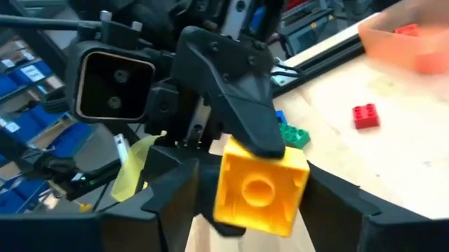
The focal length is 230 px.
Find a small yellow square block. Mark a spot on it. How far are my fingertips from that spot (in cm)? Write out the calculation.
Where the fingertips would meet: at (247, 165), depth ≈ 10.9 cm
Small yellow square block: at (261, 182), depth ≈ 8.6 cm
Ahead = object depth - fingertip depth = 8.6 - 10.9 = -2.3 cm
Right of the fingertips ≈ 0.3 cm
Down from the fingertips ≈ 0.2 cm
Straight-line distance = √(ahead² + right² + down²) = √((-2.3)² + 0.3² + 0.2²) = 2.3 cm
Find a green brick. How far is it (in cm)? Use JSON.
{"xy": [295, 136], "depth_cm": 37.0}
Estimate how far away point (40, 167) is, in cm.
61.2
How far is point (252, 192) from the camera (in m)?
0.087
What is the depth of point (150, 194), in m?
0.066
